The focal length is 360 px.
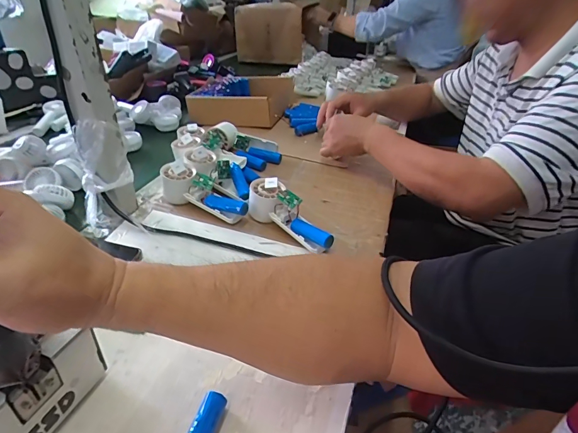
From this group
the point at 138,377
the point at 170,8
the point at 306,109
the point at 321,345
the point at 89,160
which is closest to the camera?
the point at 321,345

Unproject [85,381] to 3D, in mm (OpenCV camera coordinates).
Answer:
(-189, 154, 339)

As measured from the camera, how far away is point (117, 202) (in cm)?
57.6

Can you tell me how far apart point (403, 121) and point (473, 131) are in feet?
0.668

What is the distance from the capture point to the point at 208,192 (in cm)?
59.7

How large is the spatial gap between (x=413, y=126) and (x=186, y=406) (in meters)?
0.913

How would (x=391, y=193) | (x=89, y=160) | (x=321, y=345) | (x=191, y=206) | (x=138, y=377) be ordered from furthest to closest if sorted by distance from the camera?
(x=391, y=193), (x=191, y=206), (x=89, y=160), (x=138, y=377), (x=321, y=345)

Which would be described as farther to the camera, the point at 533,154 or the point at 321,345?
the point at 533,154

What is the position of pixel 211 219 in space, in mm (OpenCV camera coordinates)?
(-125, 5, 586)

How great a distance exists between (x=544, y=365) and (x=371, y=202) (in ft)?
1.543

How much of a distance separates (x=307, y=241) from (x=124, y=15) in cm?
157.4

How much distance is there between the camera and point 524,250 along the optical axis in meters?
0.259

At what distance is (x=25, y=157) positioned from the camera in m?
0.673

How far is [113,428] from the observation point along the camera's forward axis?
326mm

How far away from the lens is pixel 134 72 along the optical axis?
1087 mm

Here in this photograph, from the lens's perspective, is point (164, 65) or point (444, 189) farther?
point (164, 65)

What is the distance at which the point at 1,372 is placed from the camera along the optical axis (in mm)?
271

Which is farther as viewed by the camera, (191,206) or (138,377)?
(191,206)

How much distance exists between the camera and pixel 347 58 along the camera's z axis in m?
1.529

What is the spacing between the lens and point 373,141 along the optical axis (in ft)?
2.218

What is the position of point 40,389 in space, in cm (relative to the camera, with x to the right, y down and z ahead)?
(-19.9, 13.8, 29.1)

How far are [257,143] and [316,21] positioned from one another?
41.50 inches

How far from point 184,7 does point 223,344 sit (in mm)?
1644
